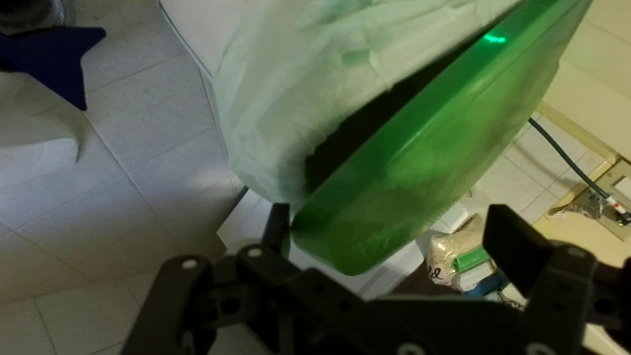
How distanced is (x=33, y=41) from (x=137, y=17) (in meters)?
0.09

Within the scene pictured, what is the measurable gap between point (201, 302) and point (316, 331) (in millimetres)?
38

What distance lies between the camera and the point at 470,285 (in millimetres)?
406

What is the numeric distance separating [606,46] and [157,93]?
892 mm

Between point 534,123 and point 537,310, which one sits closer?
point 537,310

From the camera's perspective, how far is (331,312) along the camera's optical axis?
82mm

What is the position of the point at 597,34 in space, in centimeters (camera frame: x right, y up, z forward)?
(59.5, 30.7, 77.2)

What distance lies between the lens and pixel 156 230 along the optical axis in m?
0.48

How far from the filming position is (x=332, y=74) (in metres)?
0.13

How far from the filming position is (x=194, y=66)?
33.8 cm

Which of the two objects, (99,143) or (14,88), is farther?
(99,143)

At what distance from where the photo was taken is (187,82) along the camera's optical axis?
34.6 cm

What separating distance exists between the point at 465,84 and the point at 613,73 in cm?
85.9

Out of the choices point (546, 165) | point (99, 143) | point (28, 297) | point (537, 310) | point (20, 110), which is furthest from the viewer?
point (546, 165)

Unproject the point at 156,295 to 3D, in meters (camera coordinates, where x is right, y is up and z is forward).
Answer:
(-0.042, -0.030, 0.094)

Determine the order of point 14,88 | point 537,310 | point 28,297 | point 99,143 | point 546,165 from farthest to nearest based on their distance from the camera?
point 546,165, point 28,297, point 99,143, point 14,88, point 537,310

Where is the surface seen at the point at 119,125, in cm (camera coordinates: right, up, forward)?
(-18.2, 4.8, 33.0)

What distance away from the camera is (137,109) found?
0.33 meters

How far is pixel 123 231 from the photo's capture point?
0.44 meters

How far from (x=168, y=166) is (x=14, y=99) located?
18.2 centimetres

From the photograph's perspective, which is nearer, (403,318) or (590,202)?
(403,318)

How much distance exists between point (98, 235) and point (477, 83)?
0.43m

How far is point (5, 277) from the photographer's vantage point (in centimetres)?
37.1
